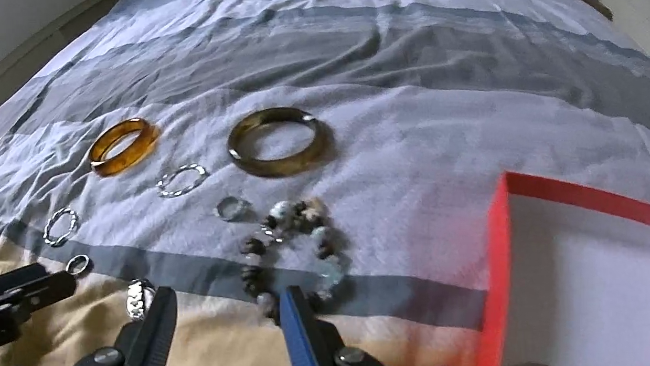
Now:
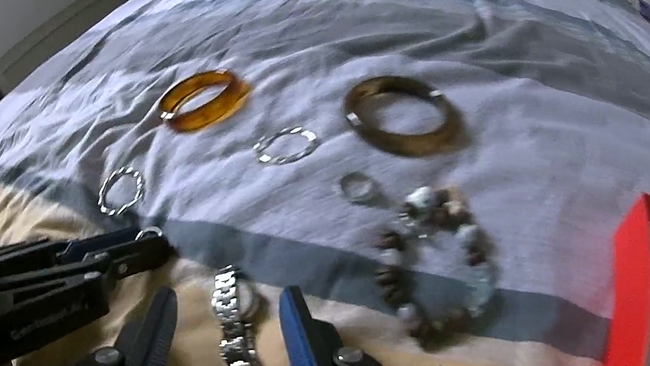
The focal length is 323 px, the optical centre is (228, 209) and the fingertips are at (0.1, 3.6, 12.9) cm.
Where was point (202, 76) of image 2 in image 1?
[123, 125]
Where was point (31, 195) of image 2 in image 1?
out of view
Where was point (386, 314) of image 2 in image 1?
[249, 302]
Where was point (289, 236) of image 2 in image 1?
[178, 251]
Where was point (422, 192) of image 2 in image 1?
[279, 206]
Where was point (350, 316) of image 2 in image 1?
[221, 306]
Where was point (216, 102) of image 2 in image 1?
[132, 148]
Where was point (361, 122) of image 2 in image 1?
[239, 155]
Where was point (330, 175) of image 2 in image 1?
[211, 201]
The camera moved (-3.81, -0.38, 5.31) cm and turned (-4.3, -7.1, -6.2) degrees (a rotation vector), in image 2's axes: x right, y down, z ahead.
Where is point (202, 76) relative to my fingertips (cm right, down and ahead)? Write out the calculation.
Match in image 1: (123, 125)
Lens distortion: too large to triangulate
Depth by eye ≈ 28.2 cm
Right of the camera ≈ -2.5 cm
Down from the camera ≈ -12.4 cm
Offset = (right, down, depth) - fingertips = (-2.5, -12.4, 28.2) - (0.1, 3.6, 12.9) = (-2.6, -16.0, 15.3) cm
Would closing now pinch that exact spot? no
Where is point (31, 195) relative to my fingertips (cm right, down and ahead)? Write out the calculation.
Match in image 1: out of view, so can't triangulate
Depth by eye ≈ 27.8 cm
Right of the camera ≈ -19.7 cm
Down from the camera ≈ -1.4 cm
Offset = (right, down, depth) - fingertips = (-19.7, -1.4, 27.8) - (0.1, 3.6, 12.9) = (-19.8, -5.0, 14.9) cm
Would closing now pinch that exact spot? no
